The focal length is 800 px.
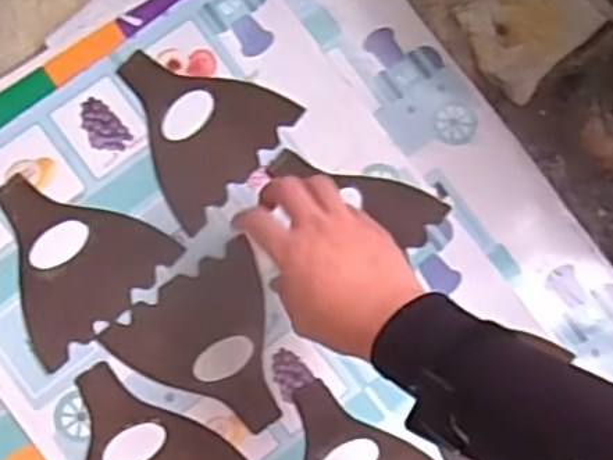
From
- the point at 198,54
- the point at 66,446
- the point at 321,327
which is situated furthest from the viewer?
the point at 198,54

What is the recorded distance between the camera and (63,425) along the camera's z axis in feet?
1.970

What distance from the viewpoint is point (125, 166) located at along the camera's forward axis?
0.637 metres

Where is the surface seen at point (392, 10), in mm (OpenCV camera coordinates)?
(72, -188, 704)

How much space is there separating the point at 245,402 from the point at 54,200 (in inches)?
8.62

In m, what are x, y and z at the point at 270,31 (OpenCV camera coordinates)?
(-0.032, -0.166, 0.677)

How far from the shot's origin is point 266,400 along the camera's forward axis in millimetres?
630

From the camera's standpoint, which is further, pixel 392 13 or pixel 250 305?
pixel 392 13

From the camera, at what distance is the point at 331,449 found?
63.2 centimetres

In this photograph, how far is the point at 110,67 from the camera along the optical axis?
0.644 meters

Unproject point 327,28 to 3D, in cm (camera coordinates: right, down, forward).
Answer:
(1.6, -17.1, 69.2)

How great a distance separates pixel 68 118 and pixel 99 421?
24.1 cm

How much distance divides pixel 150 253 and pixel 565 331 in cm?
34.4

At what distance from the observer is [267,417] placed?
628mm

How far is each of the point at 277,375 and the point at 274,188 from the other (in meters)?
0.152

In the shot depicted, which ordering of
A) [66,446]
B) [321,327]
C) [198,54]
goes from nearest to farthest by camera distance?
1. [321,327]
2. [66,446]
3. [198,54]

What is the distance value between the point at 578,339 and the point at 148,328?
0.351 m

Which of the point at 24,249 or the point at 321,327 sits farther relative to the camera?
the point at 24,249

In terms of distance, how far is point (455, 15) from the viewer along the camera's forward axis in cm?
70.9

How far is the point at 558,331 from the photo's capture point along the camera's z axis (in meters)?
0.679

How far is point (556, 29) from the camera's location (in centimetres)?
71.4

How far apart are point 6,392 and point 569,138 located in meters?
0.498

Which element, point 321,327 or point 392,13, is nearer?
point 321,327
